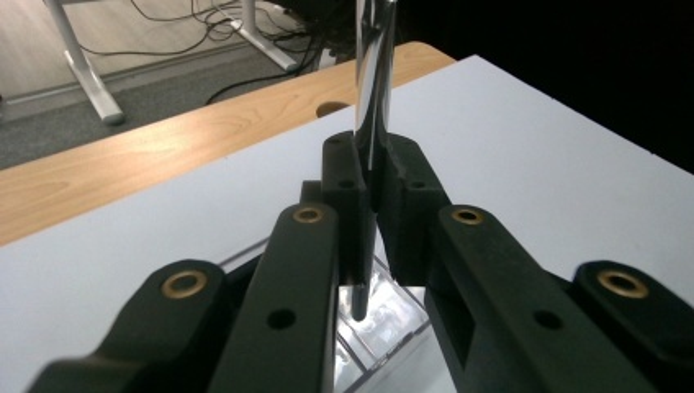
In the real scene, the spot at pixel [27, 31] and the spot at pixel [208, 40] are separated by 2.4 ft, point to point.
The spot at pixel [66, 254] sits 0.7 ft from the camera.
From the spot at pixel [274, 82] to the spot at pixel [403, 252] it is 5.1 ft.
